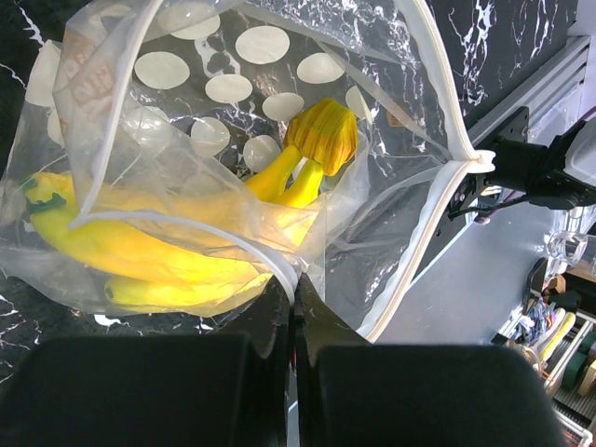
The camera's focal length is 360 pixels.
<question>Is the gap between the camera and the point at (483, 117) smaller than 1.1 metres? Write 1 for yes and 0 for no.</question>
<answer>1</answer>
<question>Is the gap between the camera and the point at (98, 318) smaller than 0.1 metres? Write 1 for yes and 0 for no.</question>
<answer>0</answer>
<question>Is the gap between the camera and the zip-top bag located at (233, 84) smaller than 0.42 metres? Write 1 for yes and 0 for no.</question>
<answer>1</answer>
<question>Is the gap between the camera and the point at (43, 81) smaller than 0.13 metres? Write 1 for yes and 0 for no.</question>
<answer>0</answer>
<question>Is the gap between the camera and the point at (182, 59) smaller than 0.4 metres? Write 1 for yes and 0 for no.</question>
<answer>1</answer>
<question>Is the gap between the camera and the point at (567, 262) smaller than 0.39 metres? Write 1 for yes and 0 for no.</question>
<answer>0</answer>
